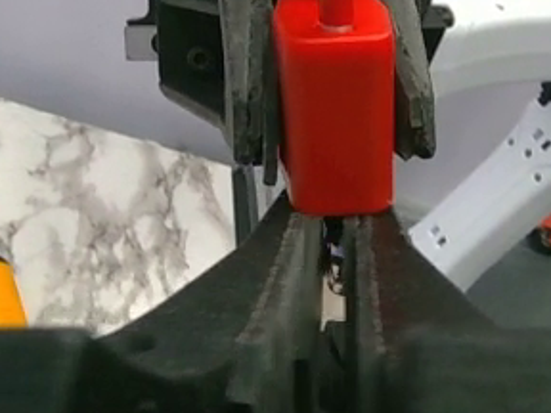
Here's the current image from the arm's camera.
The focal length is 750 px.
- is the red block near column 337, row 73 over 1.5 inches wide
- no
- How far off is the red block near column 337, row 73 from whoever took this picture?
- ~113 millimetres
